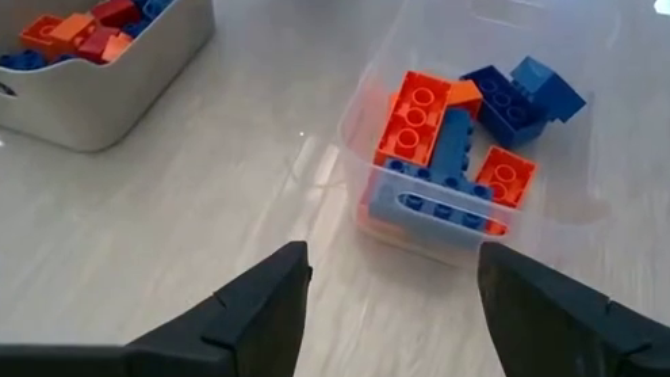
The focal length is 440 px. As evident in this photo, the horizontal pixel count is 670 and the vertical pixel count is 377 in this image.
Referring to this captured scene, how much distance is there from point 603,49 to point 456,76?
14.5 cm

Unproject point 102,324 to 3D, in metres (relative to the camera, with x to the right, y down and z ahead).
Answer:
(-0.133, 0.078, 0.250)

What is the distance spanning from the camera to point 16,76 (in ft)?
0.84

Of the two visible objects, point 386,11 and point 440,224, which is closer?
point 440,224

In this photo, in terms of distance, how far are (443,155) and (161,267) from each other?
0.19m

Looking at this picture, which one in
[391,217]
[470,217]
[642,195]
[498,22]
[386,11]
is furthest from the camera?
[386,11]

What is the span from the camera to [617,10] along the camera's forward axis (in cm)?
42.7

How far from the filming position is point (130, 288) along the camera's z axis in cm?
26.3

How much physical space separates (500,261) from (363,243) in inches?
7.53

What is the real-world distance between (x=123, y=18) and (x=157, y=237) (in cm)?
20.5

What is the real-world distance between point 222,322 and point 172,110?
1.025 ft

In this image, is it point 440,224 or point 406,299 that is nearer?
point 440,224

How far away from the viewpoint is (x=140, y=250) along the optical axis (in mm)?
277

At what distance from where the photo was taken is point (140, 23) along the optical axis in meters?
0.37

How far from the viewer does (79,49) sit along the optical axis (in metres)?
0.34

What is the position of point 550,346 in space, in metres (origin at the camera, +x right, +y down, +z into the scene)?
(0.036, 0.026, 0.073)

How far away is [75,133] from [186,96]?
8.8cm

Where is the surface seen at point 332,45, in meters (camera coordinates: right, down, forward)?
(-0.002, -0.129, 0.395)

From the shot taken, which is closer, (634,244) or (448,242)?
(448,242)

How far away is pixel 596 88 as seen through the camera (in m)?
0.36

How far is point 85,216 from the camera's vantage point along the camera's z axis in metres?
0.29

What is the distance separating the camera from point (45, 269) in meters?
0.27

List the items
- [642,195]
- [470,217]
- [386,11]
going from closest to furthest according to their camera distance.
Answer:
[470,217]
[642,195]
[386,11]
